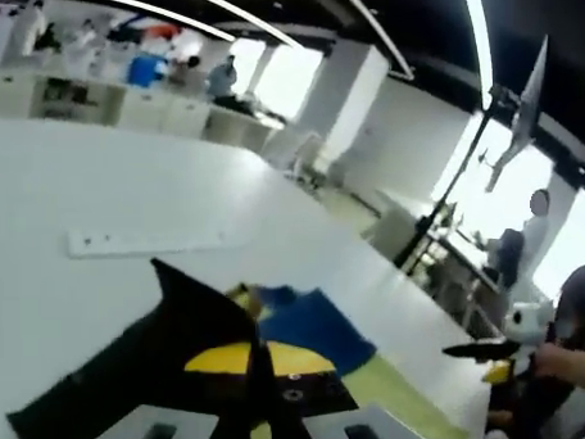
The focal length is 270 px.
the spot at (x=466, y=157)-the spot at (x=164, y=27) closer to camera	The spot at (x=466, y=157).
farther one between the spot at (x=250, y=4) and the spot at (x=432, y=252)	The spot at (x=250, y=4).
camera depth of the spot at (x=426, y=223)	2.9 ft.
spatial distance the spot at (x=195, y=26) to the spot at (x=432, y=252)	20.2 ft.
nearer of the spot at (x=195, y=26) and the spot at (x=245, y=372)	The spot at (x=245, y=372).
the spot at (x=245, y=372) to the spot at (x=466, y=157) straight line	3.2 ft.
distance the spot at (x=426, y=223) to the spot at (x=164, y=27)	20.2 ft.
